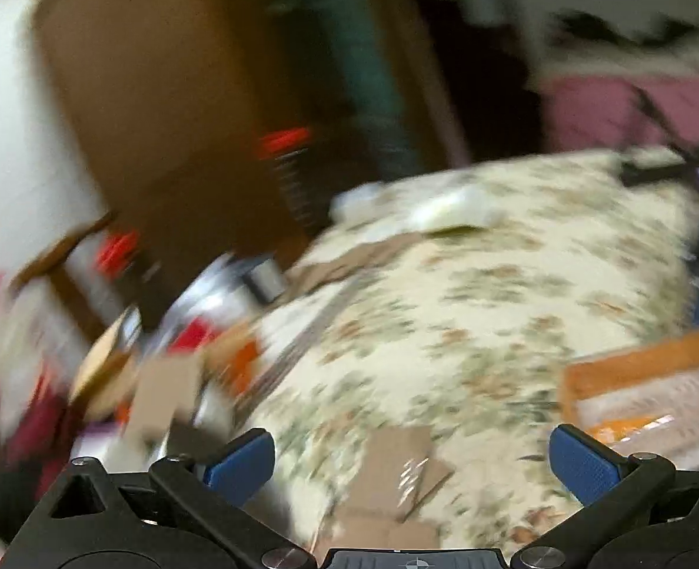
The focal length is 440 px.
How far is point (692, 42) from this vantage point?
1.413m

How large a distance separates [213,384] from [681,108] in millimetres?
1770

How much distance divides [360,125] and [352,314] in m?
0.916

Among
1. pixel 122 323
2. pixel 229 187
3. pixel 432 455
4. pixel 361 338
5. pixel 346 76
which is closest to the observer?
pixel 432 455

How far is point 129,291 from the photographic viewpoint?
1.472ft

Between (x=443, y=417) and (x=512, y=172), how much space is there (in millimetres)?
436

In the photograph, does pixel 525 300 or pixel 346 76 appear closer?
pixel 525 300

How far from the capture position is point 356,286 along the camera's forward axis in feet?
1.502

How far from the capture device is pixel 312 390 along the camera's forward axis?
33.5 centimetres

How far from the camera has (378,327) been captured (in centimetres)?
37.5

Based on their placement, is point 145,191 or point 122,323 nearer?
point 122,323

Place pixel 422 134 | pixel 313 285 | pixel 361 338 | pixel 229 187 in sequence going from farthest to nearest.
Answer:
pixel 422 134 → pixel 229 187 → pixel 313 285 → pixel 361 338

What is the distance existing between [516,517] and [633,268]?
225 millimetres

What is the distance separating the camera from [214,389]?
0.333m

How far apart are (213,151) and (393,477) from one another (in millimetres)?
869

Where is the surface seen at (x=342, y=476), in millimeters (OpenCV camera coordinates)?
(-7, 115, 248)

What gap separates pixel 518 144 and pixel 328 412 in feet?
8.455

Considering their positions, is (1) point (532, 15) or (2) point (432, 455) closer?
(2) point (432, 455)

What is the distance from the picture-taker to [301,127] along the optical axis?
0.910 metres

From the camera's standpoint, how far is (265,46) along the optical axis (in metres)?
0.832

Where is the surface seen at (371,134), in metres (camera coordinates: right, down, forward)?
(0.055, -0.441, 1.242)

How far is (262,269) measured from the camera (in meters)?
0.498

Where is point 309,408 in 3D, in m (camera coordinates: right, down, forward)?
(-0.031, 0.091, 0.318)
